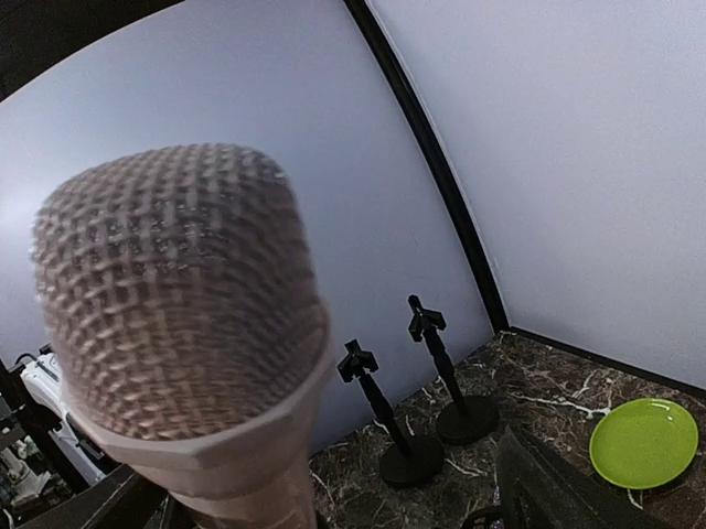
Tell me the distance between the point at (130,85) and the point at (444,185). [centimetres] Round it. 66 centimetres.
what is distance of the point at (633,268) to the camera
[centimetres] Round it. 43 centimetres.
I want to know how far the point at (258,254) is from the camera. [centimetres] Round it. 5 centimetres.
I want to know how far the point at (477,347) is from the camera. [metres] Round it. 0.84 metres.
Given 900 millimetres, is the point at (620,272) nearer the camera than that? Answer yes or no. Yes.
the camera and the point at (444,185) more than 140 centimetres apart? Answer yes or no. No.
